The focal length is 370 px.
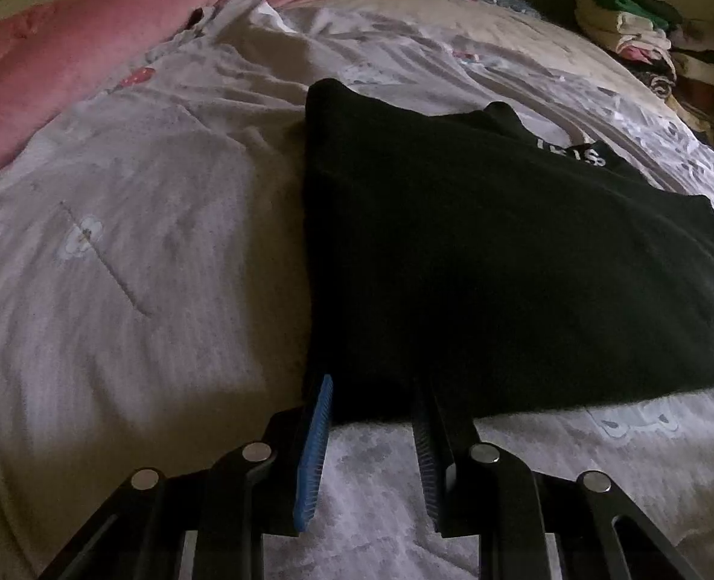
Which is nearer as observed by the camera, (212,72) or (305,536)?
(305,536)

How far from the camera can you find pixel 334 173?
0.616ft

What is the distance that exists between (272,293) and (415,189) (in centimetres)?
9.1

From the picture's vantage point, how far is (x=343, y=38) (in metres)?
0.398

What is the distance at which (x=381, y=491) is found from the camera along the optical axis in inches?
4.75

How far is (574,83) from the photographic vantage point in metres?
0.487

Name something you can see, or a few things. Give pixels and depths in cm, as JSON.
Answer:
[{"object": "lilac printed quilt", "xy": [130, 272], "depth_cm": 17.1}, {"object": "folded black cotton T-shirt", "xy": [522, 272], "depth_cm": 17.1}]

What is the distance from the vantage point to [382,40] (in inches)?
15.26

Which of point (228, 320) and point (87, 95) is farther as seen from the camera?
point (87, 95)

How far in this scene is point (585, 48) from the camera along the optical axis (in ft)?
3.182

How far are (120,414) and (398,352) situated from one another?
0.384 ft

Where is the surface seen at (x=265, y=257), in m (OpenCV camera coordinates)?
(-0.046, -0.016, 0.182)

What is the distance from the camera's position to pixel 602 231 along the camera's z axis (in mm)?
204

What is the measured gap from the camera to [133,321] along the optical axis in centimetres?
15.3

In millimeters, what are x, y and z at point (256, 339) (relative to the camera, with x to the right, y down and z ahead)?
(-43, 21, 154)

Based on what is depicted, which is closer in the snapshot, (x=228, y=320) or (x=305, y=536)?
(x=305, y=536)

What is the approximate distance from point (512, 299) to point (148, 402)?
0.541 ft

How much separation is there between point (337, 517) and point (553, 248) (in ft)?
0.560
